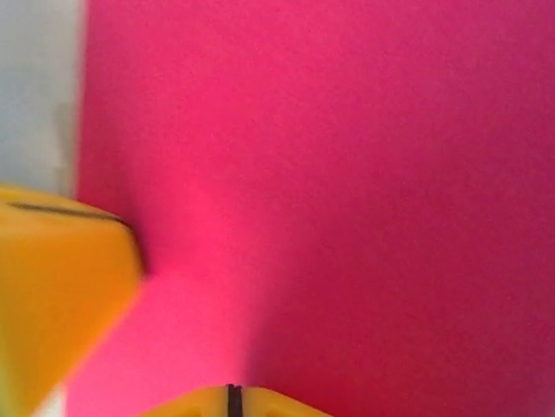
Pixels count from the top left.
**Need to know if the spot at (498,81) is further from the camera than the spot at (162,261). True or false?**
false

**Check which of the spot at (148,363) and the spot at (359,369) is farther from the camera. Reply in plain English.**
The spot at (148,363) is the farther one.

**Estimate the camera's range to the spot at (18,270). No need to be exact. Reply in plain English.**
Roughly 82 millimetres from the viewpoint.

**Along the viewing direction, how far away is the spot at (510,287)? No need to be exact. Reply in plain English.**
70 millimetres from the camera.

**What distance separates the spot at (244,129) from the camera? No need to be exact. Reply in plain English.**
About 86 millimetres.

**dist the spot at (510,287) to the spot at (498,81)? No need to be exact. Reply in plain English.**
They're about 25 millimetres apart.

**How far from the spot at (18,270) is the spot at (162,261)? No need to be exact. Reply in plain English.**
Around 30 millimetres.

